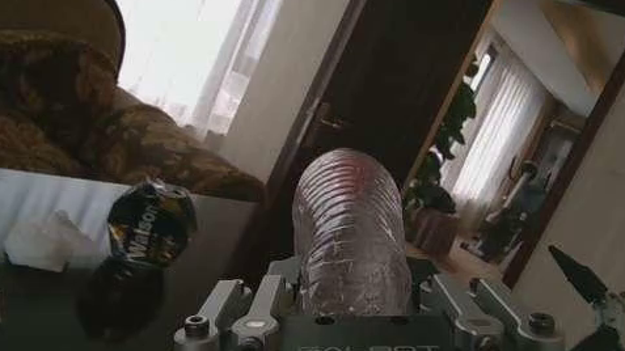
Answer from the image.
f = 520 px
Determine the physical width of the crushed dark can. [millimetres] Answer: The crushed dark can: about 96 millimetres.
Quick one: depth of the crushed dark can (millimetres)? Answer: About 595 millimetres.
